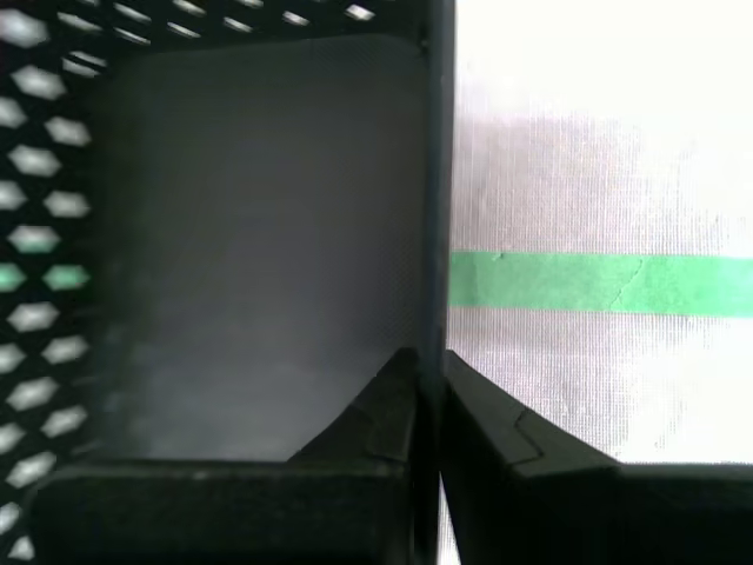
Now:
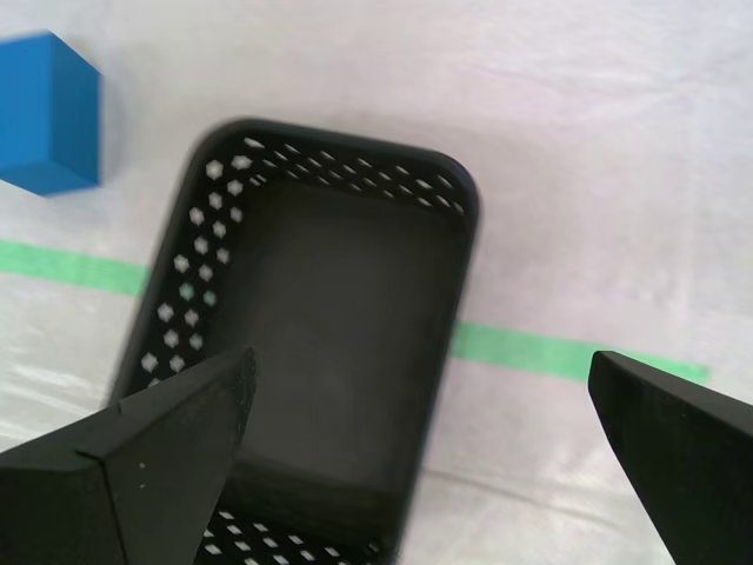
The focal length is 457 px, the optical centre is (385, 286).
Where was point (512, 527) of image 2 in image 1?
hidden
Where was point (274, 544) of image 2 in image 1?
out of view
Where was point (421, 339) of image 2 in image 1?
[409, 287]
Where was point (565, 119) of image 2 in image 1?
out of view
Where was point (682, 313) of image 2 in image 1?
out of view
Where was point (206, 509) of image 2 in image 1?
on the gripper
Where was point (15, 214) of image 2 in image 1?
out of view
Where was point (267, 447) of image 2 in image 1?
hidden
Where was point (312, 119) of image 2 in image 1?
out of view
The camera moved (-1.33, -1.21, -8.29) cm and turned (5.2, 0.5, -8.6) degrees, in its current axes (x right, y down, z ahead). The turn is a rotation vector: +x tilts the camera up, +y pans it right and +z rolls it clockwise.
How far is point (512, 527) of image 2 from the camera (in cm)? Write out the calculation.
In image 1: hidden, so can't triangulate
Estimated depth ≈ 21.7 cm
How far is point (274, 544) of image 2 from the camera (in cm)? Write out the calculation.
In image 1: out of view, so can't triangulate
Estimated depth ≈ 21.0 cm
